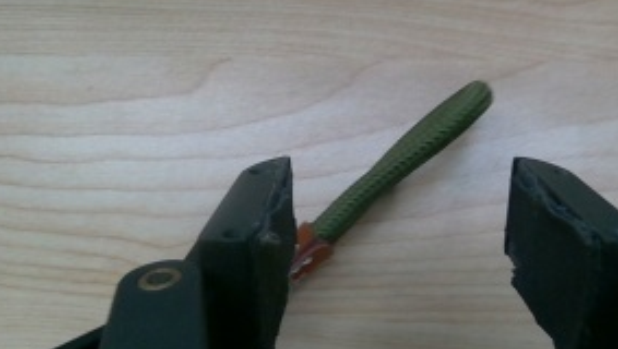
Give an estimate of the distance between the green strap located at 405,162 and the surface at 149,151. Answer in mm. Approximately 90 millimetres.
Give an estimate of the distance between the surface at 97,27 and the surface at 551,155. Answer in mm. Approximately 167 millimetres.
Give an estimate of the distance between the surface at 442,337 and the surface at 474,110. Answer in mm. Approximately 69 millimetres.
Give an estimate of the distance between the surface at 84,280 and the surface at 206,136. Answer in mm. Approximately 62 millimetres.
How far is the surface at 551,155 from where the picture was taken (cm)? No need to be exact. 14 centimetres, roughly.
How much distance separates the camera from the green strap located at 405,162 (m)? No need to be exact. I'd estimate 0.13 metres.
